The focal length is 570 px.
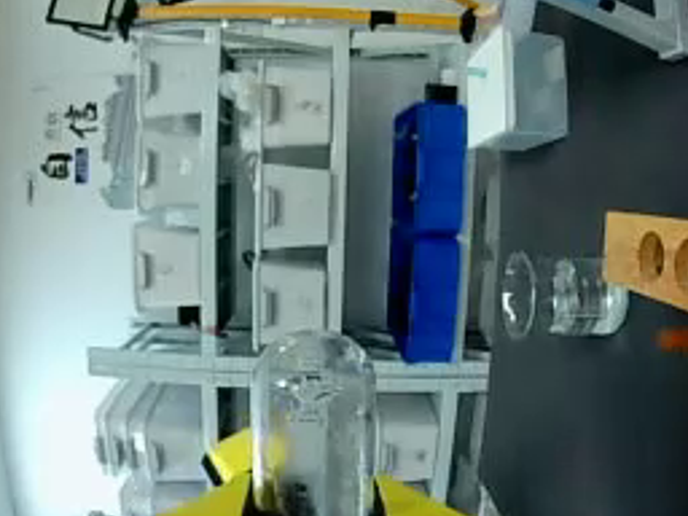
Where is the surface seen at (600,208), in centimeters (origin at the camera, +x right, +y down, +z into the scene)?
(21.2, -4.2, 43.5)

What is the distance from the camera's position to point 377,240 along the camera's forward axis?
2.40m

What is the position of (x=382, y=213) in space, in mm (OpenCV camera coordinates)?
(164, -188, 2388)

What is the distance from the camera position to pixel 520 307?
41.0cm

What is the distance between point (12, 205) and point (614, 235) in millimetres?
2673

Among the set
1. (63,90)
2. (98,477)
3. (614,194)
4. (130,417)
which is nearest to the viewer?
(614,194)

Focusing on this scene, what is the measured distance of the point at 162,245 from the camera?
1.81 m

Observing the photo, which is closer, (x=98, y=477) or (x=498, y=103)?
(x=498, y=103)

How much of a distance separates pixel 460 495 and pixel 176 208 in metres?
1.63

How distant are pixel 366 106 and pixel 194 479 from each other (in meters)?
1.65

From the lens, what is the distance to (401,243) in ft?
7.47

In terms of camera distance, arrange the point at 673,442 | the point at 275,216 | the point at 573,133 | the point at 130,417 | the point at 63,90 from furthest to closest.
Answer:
the point at 63,90, the point at 130,417, the point at 275,216, the point at 573,133, the point at 673,442

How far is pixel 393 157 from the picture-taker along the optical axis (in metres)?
2.31

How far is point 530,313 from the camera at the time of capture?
1.282ft

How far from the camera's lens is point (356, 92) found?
2.30 meters

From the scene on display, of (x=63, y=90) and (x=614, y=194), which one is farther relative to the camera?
(x=63, y=90)

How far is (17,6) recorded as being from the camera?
2207 millimetres

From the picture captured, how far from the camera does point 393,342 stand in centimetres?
222.3

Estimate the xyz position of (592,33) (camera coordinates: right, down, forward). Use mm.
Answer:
(214, -192, 426)

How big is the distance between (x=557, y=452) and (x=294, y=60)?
198.2cm

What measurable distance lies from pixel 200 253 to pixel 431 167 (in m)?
0.80

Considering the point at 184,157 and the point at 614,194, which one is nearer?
the point at 614,194

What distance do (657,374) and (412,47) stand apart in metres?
2.05
